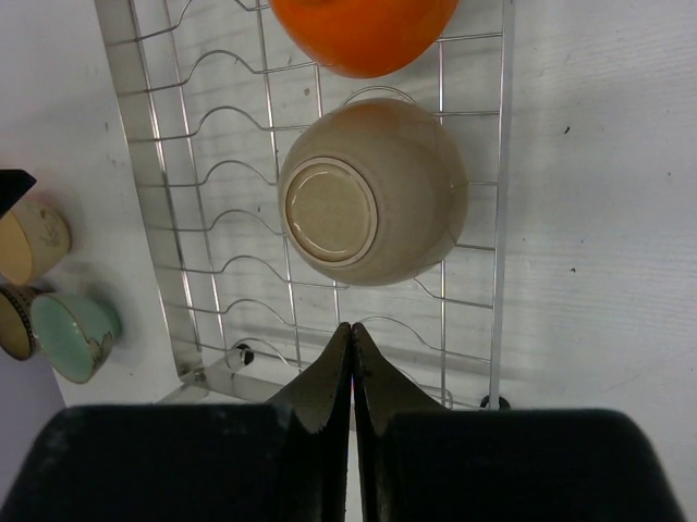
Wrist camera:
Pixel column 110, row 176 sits 47 cm from the camera.
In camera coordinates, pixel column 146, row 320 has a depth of 52 cm.
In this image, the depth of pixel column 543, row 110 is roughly 26 cm.
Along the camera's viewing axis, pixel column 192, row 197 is 42 cm out.
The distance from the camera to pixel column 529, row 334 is 30 cm.
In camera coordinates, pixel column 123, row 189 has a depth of 46 cm.
